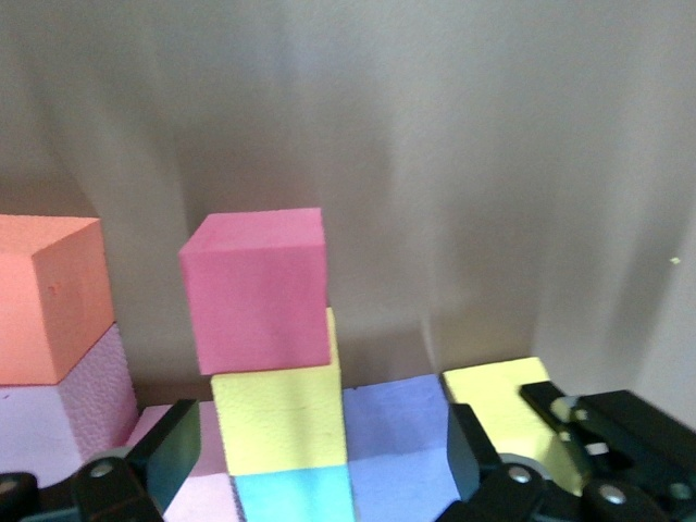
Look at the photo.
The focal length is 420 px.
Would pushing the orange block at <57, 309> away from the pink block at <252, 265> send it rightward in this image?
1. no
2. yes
1
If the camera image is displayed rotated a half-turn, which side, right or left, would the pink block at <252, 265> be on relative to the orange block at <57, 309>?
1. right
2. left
2
